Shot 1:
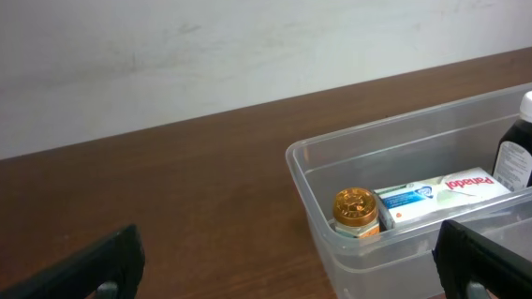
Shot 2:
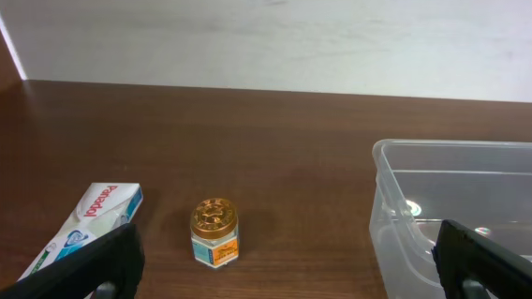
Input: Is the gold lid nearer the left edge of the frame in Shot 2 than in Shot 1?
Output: yes
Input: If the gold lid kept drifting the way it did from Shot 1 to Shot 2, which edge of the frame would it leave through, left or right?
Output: left
